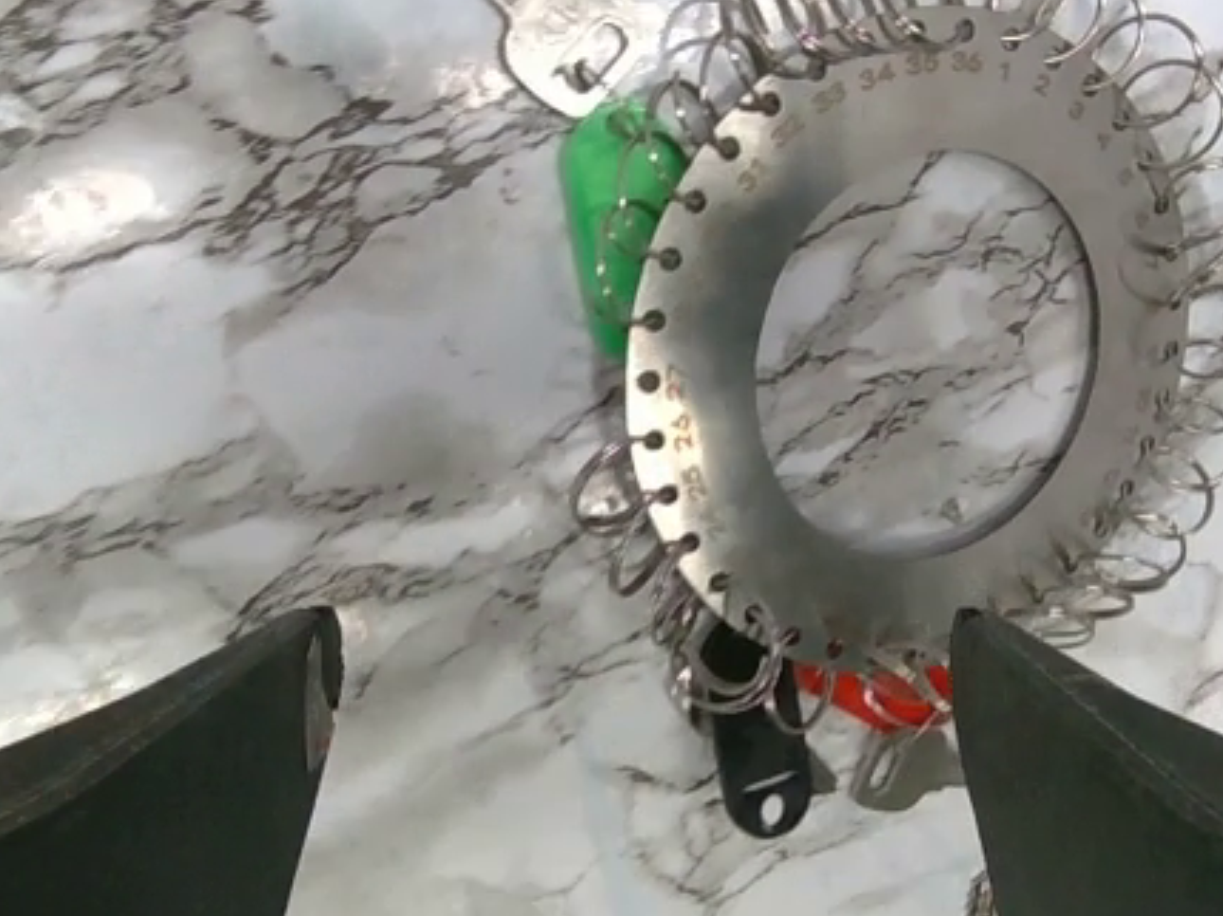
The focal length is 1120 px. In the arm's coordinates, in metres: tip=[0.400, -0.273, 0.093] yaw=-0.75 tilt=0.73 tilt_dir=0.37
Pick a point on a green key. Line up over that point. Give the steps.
Green key: pixel (601, 157)
Where the gripper would land: (516, 511)
Offset right in the picture ≈ 0.017 m
Offset up in the picture ≈ 0.067 m
Picture right, in the arm's axes = (cos(yaw), sin(yaw)) = (cos(-0.75), sin(-0.75)) = (0.732, -0.682)
Picture up, in the arm's axes = (-sin(yaw), cos(yaw)) = (0.682, 0.732)
Move = offset right * picture right + offset up * picture up = 0.017 * (0.732, -0.682) + 0.067 * (0.682, 0.732) = (0.058, 0.037) m
New position = tip + move = (0.400, -0.273) + (0.058, 0.037) = (0.458, -0.236) m
Distance to move = sqrt(0.058^2 + 0.037^2) = 0.069 m
Lined up before the move (within 0.02 m)? 0.069 >= 0.02, so no
